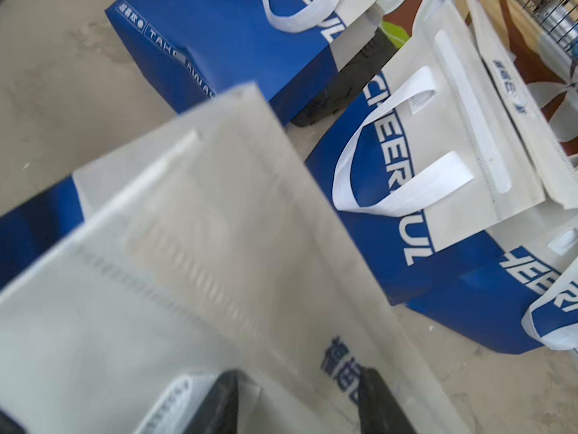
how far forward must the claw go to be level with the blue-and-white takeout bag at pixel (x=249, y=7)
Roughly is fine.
14in.
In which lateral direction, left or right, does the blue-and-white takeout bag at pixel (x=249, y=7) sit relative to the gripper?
Left.
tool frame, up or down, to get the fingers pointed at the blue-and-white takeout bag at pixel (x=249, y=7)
Up.
